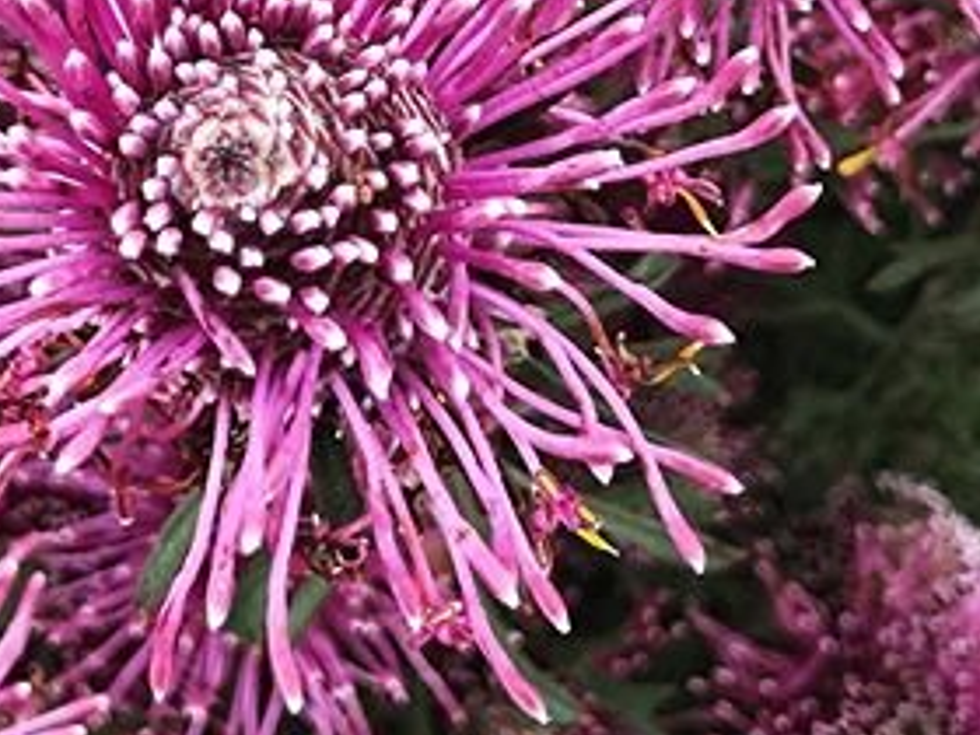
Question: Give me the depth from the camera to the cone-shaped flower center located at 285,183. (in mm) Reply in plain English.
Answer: The z-distance from the camera to the cone-shaped flower center located at 285,183 is 225 millimetres.

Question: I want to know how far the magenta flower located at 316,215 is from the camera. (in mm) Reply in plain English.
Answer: The magenta flower located at 316,215 sits 226 millimetres from the camera.

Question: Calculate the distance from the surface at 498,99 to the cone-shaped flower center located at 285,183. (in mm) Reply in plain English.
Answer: Measured point to point, the surface at 498,99 and the cone-shaped flower center located at 285,183 are 16 millimetres apart.

